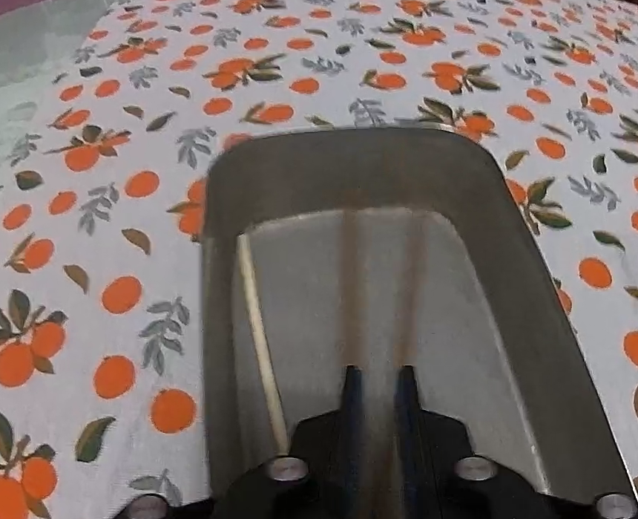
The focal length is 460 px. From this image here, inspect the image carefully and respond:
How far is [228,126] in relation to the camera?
0.924ft

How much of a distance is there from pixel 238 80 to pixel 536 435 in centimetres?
29.5

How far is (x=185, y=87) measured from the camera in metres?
0.31

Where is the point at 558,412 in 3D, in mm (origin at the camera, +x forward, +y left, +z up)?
(147, -88, -58)

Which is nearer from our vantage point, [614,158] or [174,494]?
[174,494]

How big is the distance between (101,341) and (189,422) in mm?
60

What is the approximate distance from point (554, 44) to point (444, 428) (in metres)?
0.43

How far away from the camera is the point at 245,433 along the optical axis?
0.17 metres

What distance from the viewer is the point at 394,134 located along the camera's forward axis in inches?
7.83

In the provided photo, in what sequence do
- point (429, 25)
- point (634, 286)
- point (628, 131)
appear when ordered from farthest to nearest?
point (429, 25), point (628, 131), point (634, 286)

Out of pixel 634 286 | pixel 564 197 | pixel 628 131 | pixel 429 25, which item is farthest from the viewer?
pixel 429 25

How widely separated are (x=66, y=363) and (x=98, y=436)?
4.0 cm

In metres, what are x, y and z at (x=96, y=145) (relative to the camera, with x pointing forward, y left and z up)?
(0.273, 0.150, 0.075)

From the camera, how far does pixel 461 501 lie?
0.227 ft

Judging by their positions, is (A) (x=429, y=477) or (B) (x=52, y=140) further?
(B) (x=52, y=140)

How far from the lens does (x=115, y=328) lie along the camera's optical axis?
19.8cm

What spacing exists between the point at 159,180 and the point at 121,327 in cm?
9.4

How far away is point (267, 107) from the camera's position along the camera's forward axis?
294mm

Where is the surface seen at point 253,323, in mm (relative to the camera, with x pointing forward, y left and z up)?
(197, 29, -28)

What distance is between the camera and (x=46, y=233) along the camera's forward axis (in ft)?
0.76

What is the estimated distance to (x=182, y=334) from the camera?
0.20m

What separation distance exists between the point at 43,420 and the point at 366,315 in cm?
15.8

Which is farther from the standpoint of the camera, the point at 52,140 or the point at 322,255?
the point at 52,140
